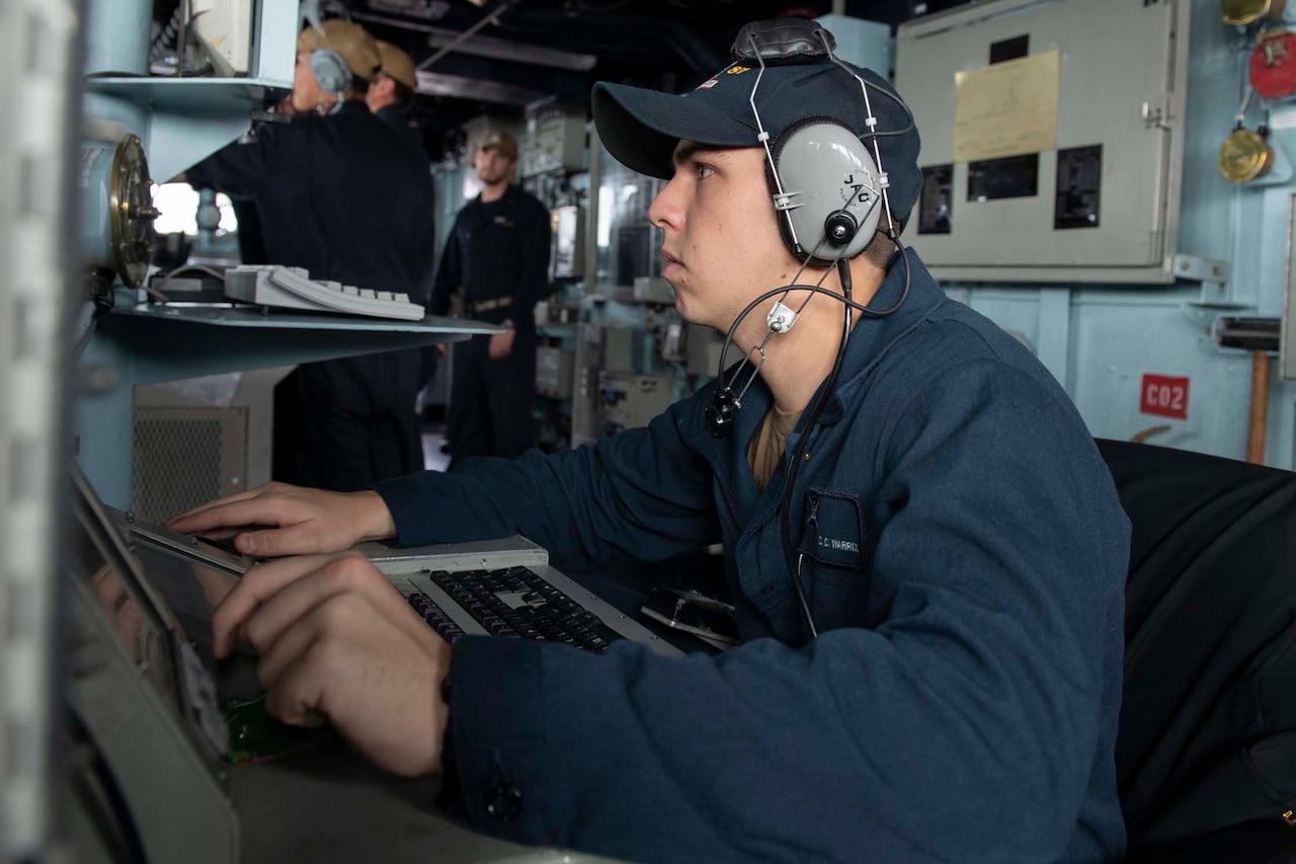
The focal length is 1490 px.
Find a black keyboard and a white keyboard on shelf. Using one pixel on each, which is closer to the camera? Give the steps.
Black keyboard: at (513, 609), depth ≈ 143.9 cm
White keyboard on shelf: at (314, 294), depth ≈ 177.7 cm
Compare the depths: 143.9 < 177.7
Closer: black keyboard
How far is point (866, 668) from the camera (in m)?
1.106
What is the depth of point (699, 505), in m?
1.850
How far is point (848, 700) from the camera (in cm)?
108.9
